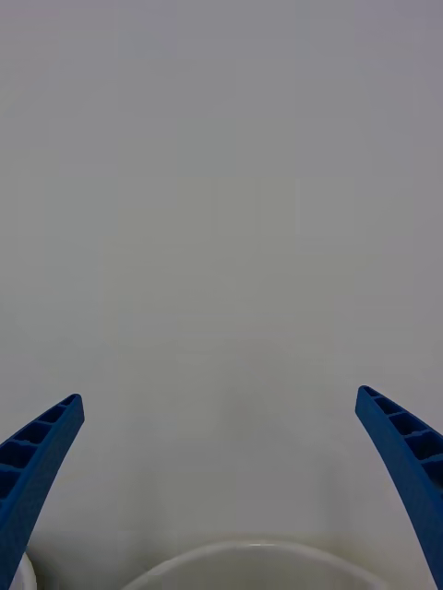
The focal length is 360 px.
Estimate the camera's range to point (344,443).
Point (344,443) appears at a camera distance of 24 cm.
How far is point (24,140) to point (344,443)?
The estimated distance from point (344,443) to point (24,140) is 31 cm.
Find the distance between point (271,455) and the camera.
Looking through the camera, point (271,455) is about 24 cm away.
Estimate the camera's range to point (88,358).
From the lens, point (88,358) is about 25 cm away.
Point (341,462) is how far from the camera?
The photo places point (341,462) at a depth of 24 cm.
Depth reading at point (66,539)?
The camera sees point (66,539) at a depth of 25 cm.
How far is point (66,539) away from point (88,358)?
Point (88,358) lies at a distance from point (66,539) of about 13 cm.
From this vantage point, how far off is point (24,140)?
Measured from the camera, point (24,140) is 26 cm away.
